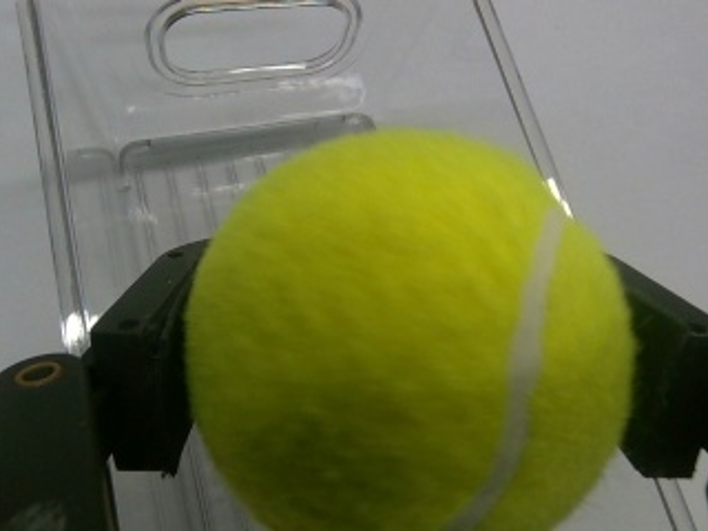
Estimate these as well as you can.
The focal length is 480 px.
in the picture how much farther away the point at column 235, row 60 is than the point at column 16, row 293
(in inches)
1.4 inches.
Find the depth of the point at column 65, row 167. (in inches)
6.3 inches.
Looking at this photo, what's the depth of the point at column 448, row 98, in inches?
7.9 inches.
Taking depth into account, what's the distance between the point at column 235, row 60 and the point at column 662, row 85, in inches?
7.7 inches.
